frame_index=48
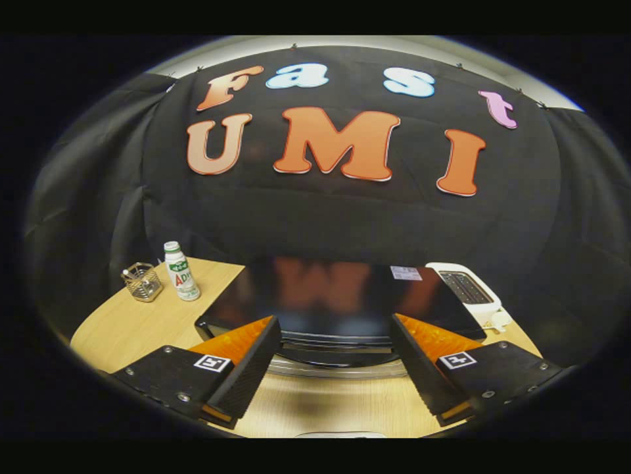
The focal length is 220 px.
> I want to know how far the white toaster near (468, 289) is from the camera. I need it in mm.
353
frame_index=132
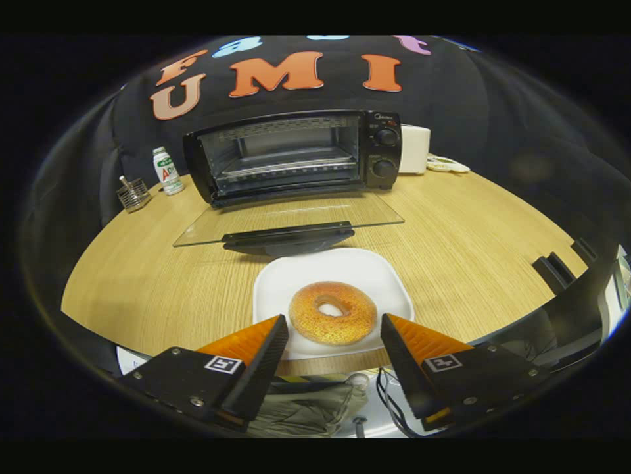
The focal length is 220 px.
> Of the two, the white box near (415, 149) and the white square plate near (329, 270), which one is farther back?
white box
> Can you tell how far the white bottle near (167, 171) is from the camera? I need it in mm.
487
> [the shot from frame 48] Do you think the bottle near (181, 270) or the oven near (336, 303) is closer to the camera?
oven
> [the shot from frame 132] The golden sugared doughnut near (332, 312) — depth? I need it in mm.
156
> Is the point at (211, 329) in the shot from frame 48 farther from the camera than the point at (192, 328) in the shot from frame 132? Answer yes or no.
yes
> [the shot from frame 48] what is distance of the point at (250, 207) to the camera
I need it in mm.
816
